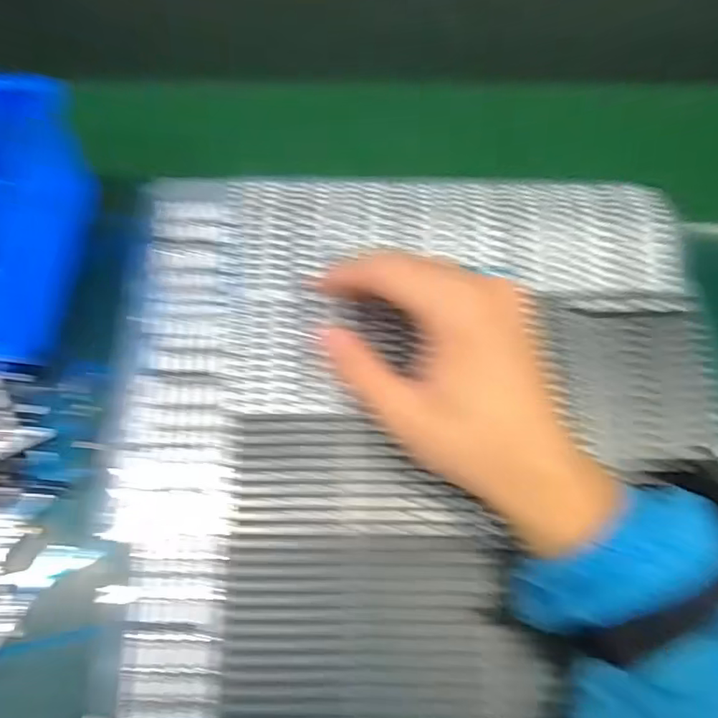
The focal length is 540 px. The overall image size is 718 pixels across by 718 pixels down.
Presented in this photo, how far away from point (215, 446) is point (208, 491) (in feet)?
0.08

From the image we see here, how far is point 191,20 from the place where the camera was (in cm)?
50.5

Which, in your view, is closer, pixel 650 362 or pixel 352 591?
pixel 352 591

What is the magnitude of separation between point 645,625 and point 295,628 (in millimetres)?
146

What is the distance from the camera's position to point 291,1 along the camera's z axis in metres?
0.53

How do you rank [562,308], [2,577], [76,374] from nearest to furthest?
[2,577]
[76,374]
[562,308]

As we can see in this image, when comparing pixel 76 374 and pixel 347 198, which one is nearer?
pixel 76 374

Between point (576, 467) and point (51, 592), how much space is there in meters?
0.25

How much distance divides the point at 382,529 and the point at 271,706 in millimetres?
94

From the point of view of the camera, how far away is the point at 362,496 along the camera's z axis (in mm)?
264

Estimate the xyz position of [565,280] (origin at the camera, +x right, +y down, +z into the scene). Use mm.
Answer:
(115, -43, 321)

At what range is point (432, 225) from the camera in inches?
12.92

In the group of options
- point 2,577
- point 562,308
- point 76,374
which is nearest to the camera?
point 2,577

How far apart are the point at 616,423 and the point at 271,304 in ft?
0.63

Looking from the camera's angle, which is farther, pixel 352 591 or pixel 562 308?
pixel 562 308

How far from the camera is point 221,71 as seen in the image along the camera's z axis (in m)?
0.54

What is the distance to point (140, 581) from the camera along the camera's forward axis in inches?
9.48

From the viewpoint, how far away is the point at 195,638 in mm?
235

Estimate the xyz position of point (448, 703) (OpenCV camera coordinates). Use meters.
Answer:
(0.040, 0.157, 0.238)

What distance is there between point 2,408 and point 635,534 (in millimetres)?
303

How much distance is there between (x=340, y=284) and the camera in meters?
0.26

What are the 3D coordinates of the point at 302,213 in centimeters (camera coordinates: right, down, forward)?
(-3.5, -8.6, 32.9)

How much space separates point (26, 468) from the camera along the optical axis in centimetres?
26.0
